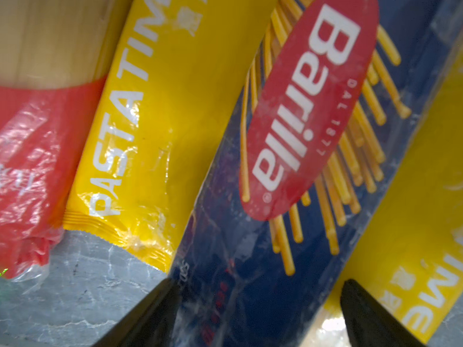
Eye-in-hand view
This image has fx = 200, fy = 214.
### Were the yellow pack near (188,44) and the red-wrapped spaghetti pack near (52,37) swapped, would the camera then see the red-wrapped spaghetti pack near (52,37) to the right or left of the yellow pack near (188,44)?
right

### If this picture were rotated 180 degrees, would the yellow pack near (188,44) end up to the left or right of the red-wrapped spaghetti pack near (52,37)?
left

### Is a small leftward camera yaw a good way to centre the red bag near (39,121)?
yes

